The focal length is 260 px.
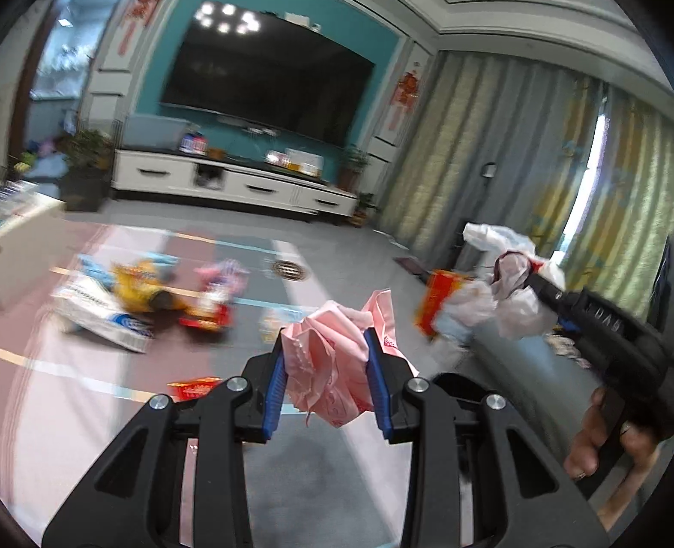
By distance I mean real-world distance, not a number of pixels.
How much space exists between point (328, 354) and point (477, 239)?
0.599 ft

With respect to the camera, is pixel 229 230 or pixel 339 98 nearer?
pixel 229 230

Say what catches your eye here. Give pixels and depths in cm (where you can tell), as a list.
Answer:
- yellow packet (139, 286): 24.9 cm
- crumpled pink bag (331, 371): 11.2 cm
- patterned cloth (79, 359)
- white box (105, 316): 22.7 cm

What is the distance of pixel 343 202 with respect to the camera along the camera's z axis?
7.750 feet

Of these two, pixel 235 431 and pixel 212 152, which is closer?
pixel 235 431

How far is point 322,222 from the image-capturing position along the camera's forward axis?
8.020ft

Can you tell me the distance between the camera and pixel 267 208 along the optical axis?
2.076 meters

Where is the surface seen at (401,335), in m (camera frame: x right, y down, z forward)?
(0.334, 0.314, 1.303)

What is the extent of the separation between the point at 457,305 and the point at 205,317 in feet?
3.618

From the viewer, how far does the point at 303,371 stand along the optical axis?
0.113 m

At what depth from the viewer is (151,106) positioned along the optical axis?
1.307 meters

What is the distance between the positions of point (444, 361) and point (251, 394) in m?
1.287

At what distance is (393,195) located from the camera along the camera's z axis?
9.231ft

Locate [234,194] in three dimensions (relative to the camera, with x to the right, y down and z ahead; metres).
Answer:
(-0.776, -0.599, 1.825)

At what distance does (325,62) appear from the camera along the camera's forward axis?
1.720 metres

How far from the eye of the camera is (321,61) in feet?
5.594

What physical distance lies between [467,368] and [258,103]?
2.212 metres
